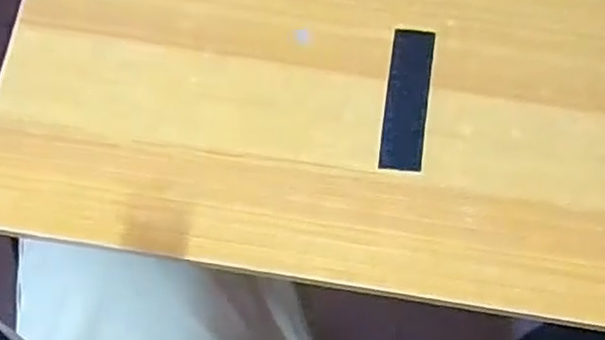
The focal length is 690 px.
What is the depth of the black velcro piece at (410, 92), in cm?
31.7
